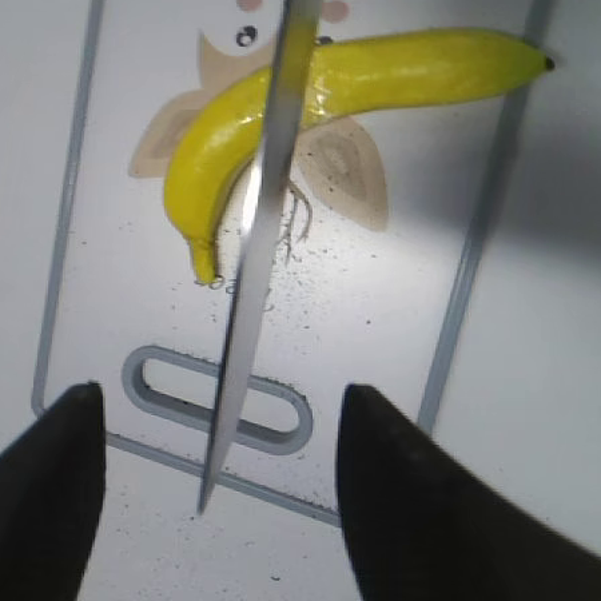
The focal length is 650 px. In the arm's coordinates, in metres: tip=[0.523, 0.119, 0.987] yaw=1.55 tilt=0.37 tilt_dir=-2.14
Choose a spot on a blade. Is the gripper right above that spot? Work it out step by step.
Blade: at (265, 215)
Where the gripper would land: (354, 258)
Offset right in the picture ≈ -0.046 m
Offset up in the picture ≈ 0.019 m
Picture right, in the arm's axes = (cos(yaw), sin(yaw)) = (cos(1.55), sin(1.55)) = (0.021, 1.000)
Picture up, in the arm's axes = (-sin(yaw), cos(yaw)) = (-1.000, 0.021)
Move = offset right · picture right + offset up · picture up = -0.046 · (0.021, 1.000) + 0.019 · (-1.000, 0.021) = (-0.020, -0.046) m
Target = tip + move = (0.523, 0.119) + (-0.020, -0.046) = (0.503, 0.073) m
Length of the move = √((-0.020)² + (-0.046)²) = 0.050 m
Lined up (within 0.02 m)? 0.050 ≥ 0.02, so no
